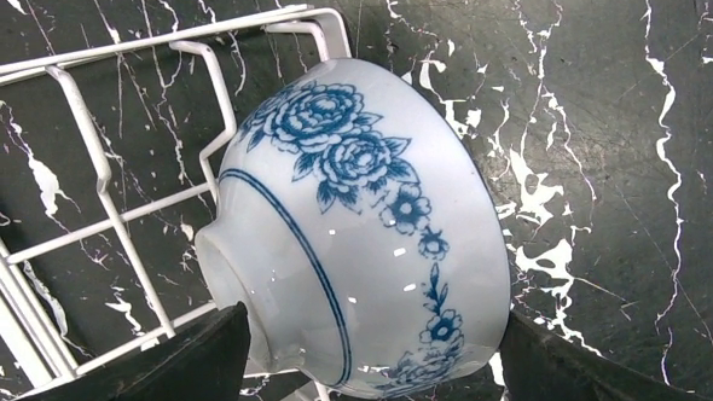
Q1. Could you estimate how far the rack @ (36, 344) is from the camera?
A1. Relative to the camera, the rack sits at a depth of 24.8 cm.

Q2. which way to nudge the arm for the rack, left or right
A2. The lateral correction needed for the rack is to the left.

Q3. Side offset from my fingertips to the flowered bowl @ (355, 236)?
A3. The left-right offset of the flowered bowl with respect to the end effector is 0.3 cm left.

